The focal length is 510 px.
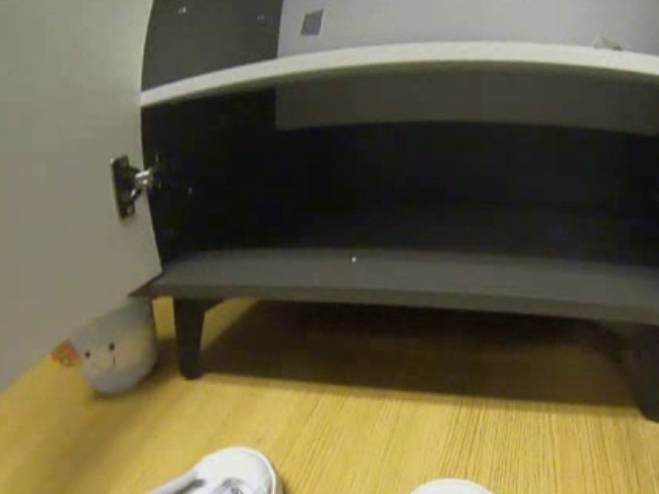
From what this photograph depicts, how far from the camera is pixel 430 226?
1.773 feet

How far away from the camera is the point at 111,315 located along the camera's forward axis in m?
0.473

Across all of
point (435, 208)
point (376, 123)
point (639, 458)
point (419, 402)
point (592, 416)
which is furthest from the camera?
point (376, 123)

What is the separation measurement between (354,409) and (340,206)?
0.324m

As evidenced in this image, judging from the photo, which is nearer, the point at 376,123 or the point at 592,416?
the point at 592,416

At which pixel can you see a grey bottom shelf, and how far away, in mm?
[421, 278], 406 mm

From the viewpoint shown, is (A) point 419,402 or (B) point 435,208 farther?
(B) point 435,208

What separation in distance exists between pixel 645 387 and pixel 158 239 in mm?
503

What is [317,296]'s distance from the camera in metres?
0.419

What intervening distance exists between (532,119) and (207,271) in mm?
470

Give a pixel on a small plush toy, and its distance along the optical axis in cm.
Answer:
[114,348], 49.0 cm

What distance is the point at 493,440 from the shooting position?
36.4 centimetres

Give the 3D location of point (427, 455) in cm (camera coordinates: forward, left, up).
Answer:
(36.2, -7.3, -19.0)

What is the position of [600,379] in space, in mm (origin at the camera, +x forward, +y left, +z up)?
(417, -265, -144)

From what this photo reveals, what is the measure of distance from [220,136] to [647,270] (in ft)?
1.656

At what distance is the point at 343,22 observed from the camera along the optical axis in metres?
0.664

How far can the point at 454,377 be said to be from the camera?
464mm

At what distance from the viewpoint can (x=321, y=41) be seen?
678 mm

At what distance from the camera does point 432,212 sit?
1.962 ft
